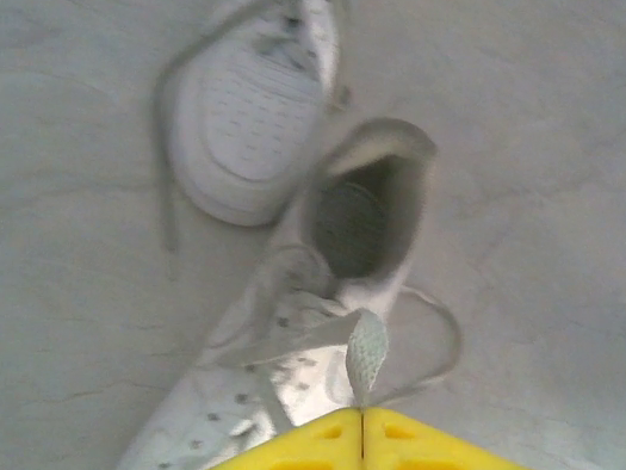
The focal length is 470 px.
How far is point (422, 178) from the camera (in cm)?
25.7
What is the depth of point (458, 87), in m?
0.430
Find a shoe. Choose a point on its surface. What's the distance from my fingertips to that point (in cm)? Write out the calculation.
Where the fingertips would meet: pixel (364, 435), depth ~ 9.3 cm
Shoe: pixel (246, 101), depth ~ 27.2 cm
Forward = object depth - fingertip depth = 27.2 - 9.3 = 17.9 cm
Right of the fingertips ~ -6.7 cm
Down from the fingertips ~ -12.6 cm
Distance = sqrt(forward**2 + right**2 + down**2) = sqrt(17.9**2 + (-6.7)**2 + (-12.6)**2) = 22.9 cm
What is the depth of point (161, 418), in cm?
22.5
